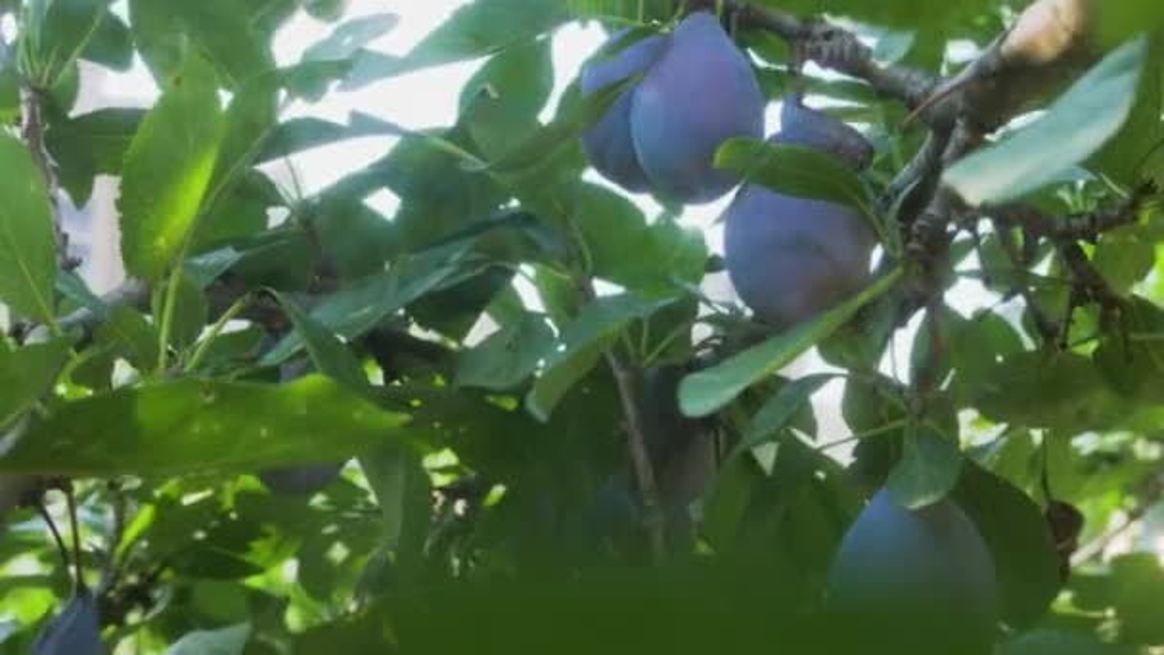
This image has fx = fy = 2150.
- How far do you reckon the cluster of plums located at (684, 169) is from the green leaf located at (169, 173), in centimetres? Digits only.
= 15.0
- Could you work out the distance between the plum tree branch located at (1076, 221) and the leaf stem located at (167, 318), in centimetres? Digits only.
= 25.0
- What is the distance between the camera and the green leaf located at (169, 173), in centimetres? Digits only.
= 55.1
- Which one is farther, camera-wise: the leaf stem located at (167, 318) or the surface at (385, 179)?
= surface at (385, 179)
- How far does the plum located at (799, 232) lie from the point of view of this shot, in centimetres? Digits only.
= 58.5
- How much depth separates the surface at (799, 265) from the surface at (649, 244), in centimetres? Digits only.
= 10.6
- Checking: how far is the plum tree branch located at (1076, 221) from my camera right now, in centimetres? Digits only.
= 58.6
- How far is the surface at (607, 148) to the plum located at (799, 232), in centimetres? Digits only.
= 9.3
